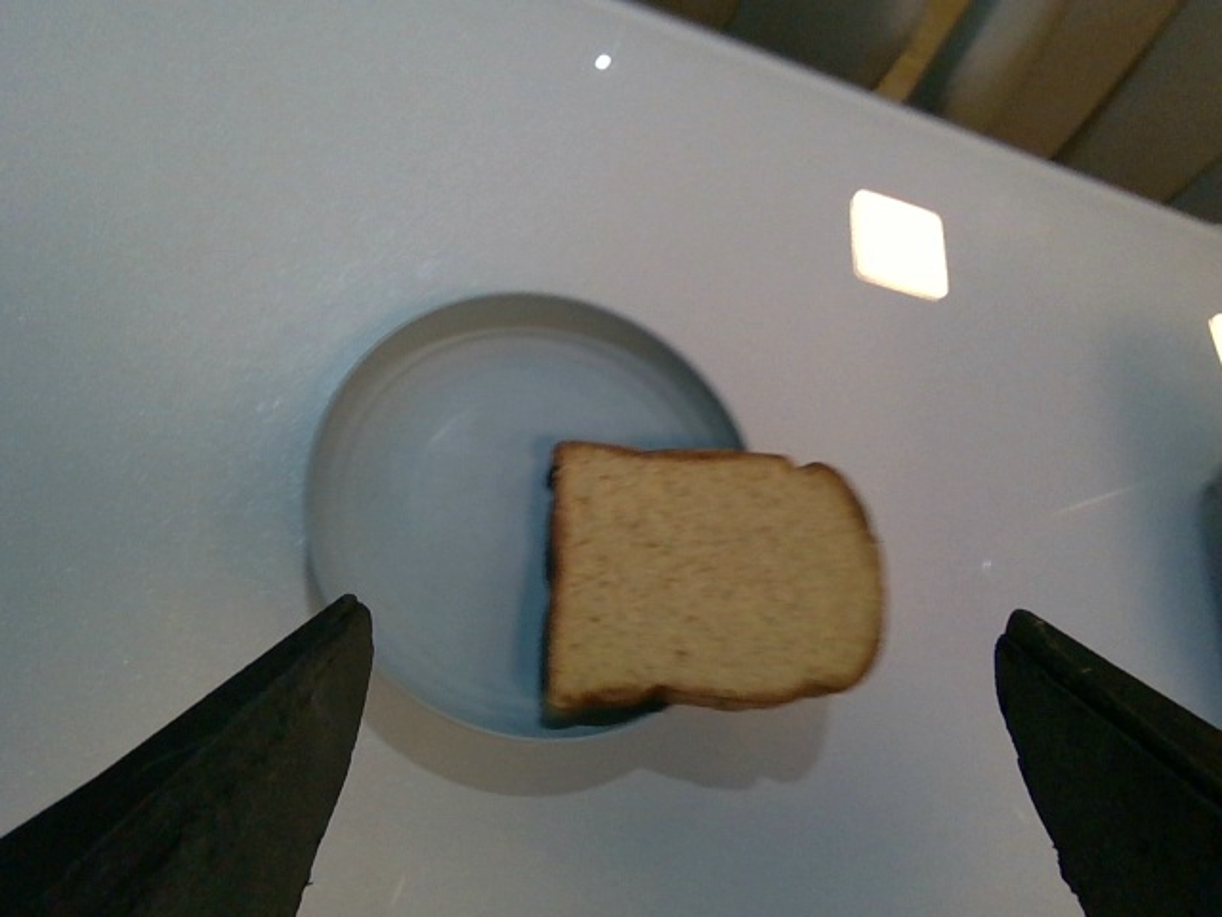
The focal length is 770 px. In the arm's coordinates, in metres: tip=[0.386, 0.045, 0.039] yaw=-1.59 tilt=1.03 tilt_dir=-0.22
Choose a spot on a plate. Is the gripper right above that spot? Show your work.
Plate: pixel (430, 490)
Going straight down, the gripper lands at: (438, 775)
Offset right in the picture ≈ -0.016 m
Offset up in the picture ≈ 0.114 m
Picture right, in the arm's axes = (cos(yaw), sin(yaw)) = (cos(-1.59), sin(-1.59)) = (-0.019, -1.000)
Picture up, in the arm's axes = (-sin(yaw), cos(yaw)) = (1.000, -0.019)
Move = offset right * picture right + offset up * picture up = -0.016 * (-0.019, -1.000) + 0.114 * (1.000, -0.019) = (0.114, 0.014) m
Target = tip + move = (0.386, 0.045) + (0.114, 0.014) = (0.500, 0.059) m
Length of the move = sqrt(0.114^2 + 0.014^2) = 0.115 m
Lined up (within 0.02 m)? 0.115 >= 0.02, so no
